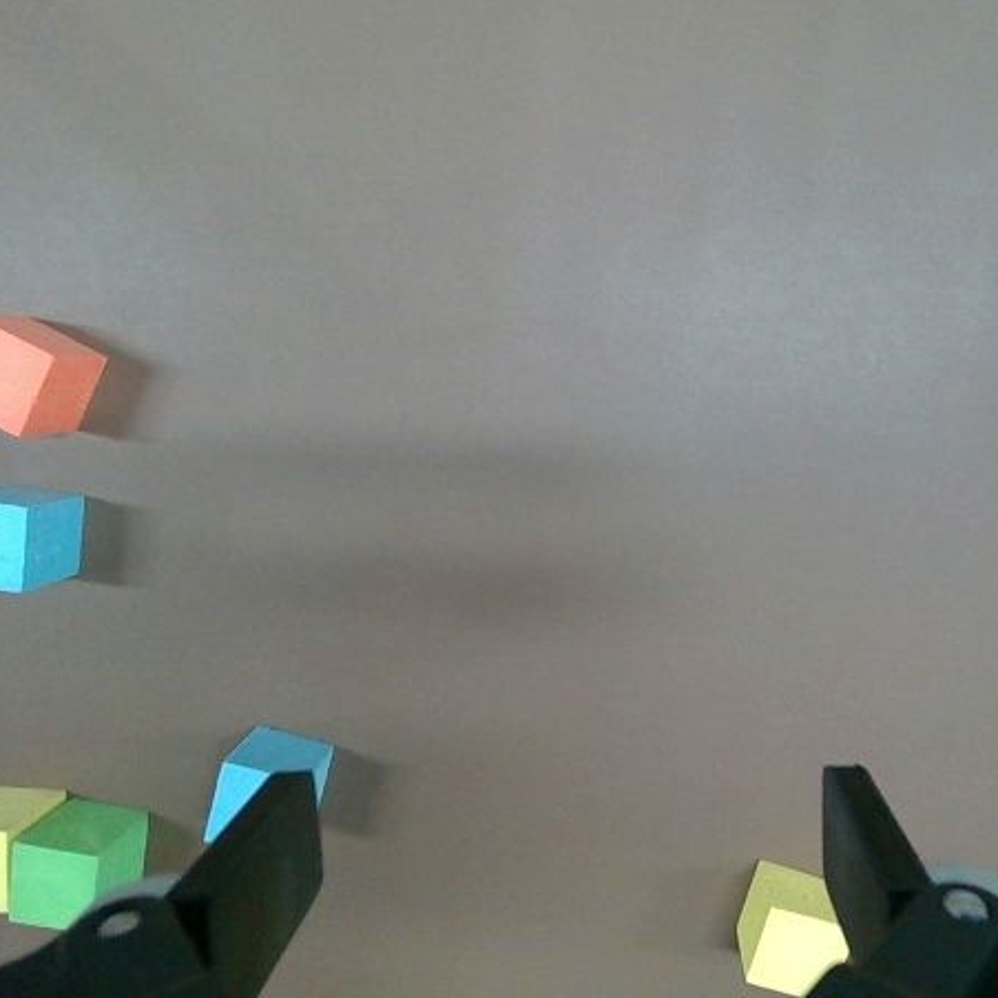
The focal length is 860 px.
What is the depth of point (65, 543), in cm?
60.0
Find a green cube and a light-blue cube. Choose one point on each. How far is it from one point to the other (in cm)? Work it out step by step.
Green cube: pixel (85, 848), depth ~ 59.1 cm
Light-blue cube: pixel (12, 538), depth ~ 55.8 cm
Difference across the image ~ 22.0 cm
Depth difference = 59.1 - 55.8 = 3.3 cm
Distance = sqrt(difference across the image**2 + depth difference**2) = sqrt(22.0**2 + 3.3**2) = 22.2 cm
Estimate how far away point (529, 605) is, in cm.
62.0
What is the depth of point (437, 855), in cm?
64.4
